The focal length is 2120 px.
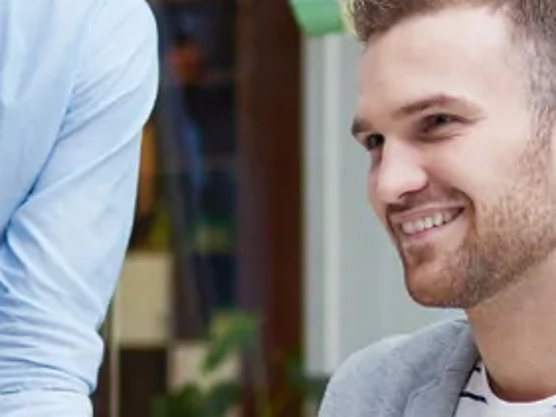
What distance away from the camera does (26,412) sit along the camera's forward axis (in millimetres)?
2238

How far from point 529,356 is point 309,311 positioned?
273 centimetres

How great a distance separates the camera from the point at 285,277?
455cm

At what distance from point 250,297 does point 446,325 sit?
2664 millimetres

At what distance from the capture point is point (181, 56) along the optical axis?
4644mm

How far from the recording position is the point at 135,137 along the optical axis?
7.91 ft

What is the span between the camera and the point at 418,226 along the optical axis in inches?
70.6

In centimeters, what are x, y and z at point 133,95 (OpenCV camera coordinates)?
(-16, -13, 240)

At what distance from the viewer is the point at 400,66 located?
181cm

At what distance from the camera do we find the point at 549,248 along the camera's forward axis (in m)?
1.77

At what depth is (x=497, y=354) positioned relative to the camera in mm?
1804

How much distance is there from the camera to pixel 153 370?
469 centimetres

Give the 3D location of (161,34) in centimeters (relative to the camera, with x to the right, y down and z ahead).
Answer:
(-26, -38, 464)

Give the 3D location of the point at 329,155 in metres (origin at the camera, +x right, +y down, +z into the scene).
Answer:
(0.11, -0.11, 4.47)
